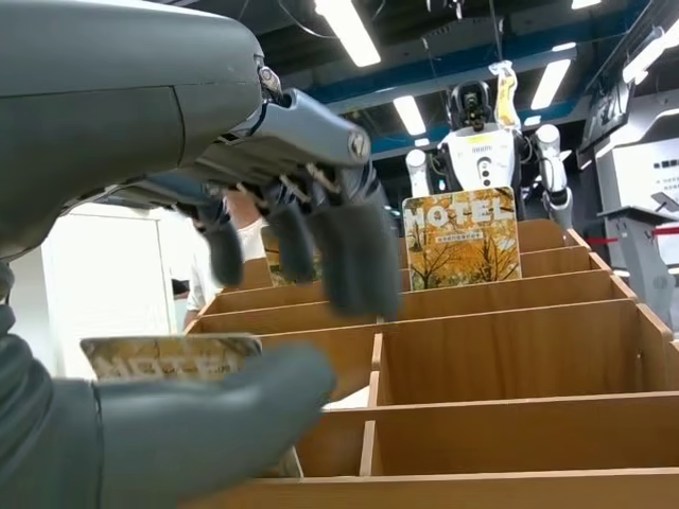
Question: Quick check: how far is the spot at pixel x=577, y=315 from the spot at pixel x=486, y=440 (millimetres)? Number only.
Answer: 63

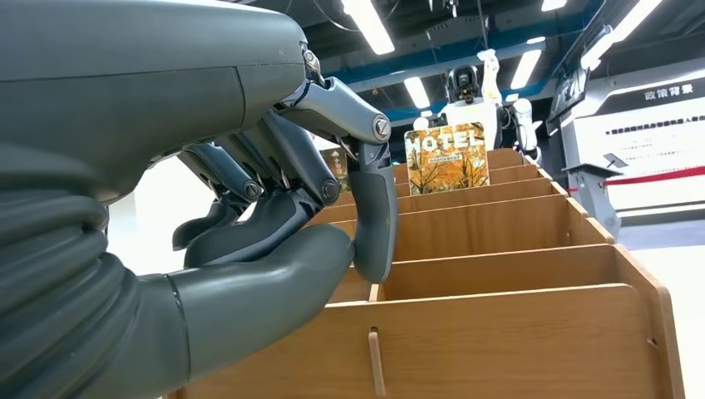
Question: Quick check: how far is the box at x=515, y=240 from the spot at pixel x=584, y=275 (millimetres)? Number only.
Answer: 48

